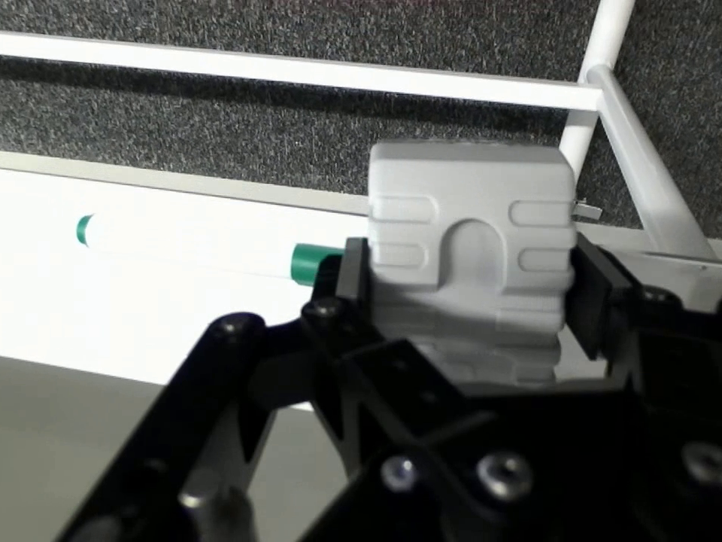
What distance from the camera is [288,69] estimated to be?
0.639 metres

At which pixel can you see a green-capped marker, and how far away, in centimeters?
(195,245), 21.9 centimeters

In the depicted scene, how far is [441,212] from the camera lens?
0.152 m

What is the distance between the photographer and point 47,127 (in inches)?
40.88

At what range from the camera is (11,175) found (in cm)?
23.2

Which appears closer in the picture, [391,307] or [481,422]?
[481,422]

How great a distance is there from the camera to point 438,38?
777 millimetres

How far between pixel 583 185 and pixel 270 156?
0.558 m

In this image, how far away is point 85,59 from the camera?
2.267ft

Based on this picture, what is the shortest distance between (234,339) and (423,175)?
7.2 cm

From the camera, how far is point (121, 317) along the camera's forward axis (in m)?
0.249

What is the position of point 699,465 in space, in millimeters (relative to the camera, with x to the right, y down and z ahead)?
(49, 28, 72)

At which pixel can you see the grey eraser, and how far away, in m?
[471,196], 0.151 m

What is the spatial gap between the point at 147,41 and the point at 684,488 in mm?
999

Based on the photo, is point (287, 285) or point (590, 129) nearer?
point (287, 285)

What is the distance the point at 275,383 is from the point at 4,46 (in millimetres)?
807

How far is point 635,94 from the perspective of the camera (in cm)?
75.8

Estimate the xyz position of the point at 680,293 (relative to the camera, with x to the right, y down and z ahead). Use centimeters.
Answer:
(12.3, 0.9, 19.2)

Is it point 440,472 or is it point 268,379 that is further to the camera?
point 268,379
